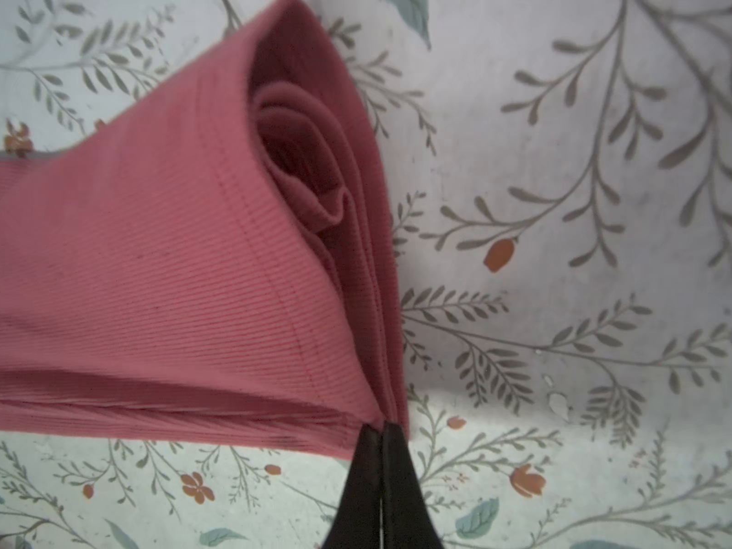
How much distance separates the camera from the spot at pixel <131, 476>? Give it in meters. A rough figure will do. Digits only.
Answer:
0.17
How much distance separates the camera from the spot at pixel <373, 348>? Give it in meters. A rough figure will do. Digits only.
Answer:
0.11
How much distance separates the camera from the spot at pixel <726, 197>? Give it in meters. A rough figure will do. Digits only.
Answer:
0.08
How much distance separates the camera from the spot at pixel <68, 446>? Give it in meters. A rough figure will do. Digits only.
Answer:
0.18
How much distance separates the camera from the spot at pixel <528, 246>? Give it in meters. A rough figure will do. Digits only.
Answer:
0.09
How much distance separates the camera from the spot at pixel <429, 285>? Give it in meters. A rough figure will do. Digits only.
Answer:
0.11
